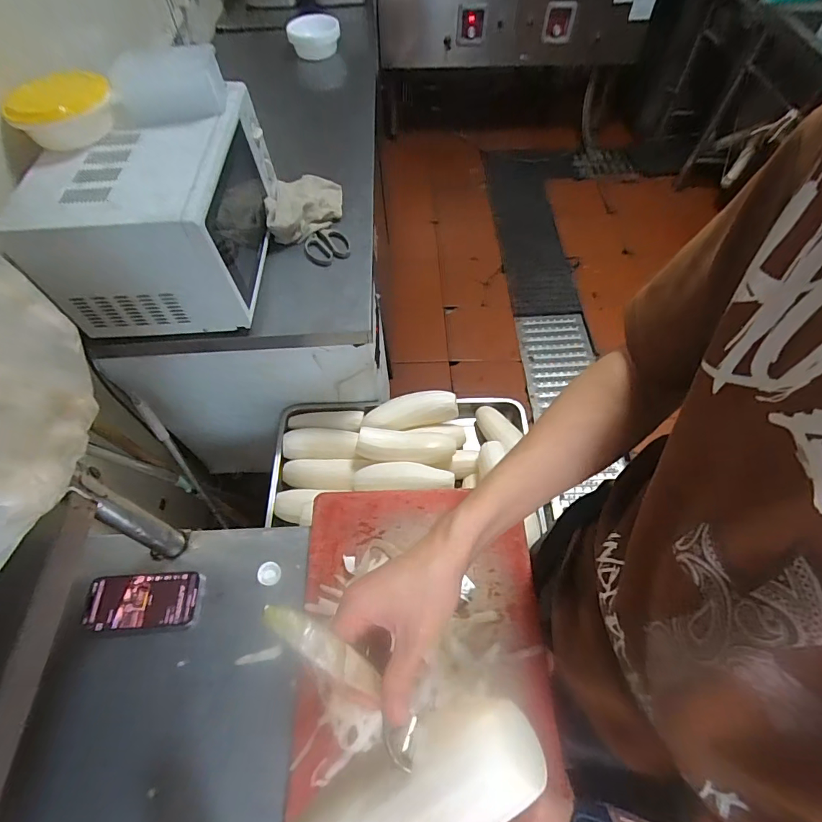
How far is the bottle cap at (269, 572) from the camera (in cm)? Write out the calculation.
Edge pixels: (269, 561), (269, 586)
True span parallel to the image plane ~ 3.6 cm
Span in the image = 586 - 561 = 25 px
Focal length ~ 450 px
Distance = focal length * true span / span in the image = 450 * 3.6 / 25 = 64.8 cm
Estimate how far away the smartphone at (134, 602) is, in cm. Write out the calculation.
Edge pixels: (86, 605), (197, 600)
True span parallel to the image plane ~ 15.0 cm
Span in the image = sqrt((197 - 86)**2 + (605 - 600)**2) = 111 px
Distance = focal length * true span / span in the image = 450 * 15.0 / 111 = 60.8 cm
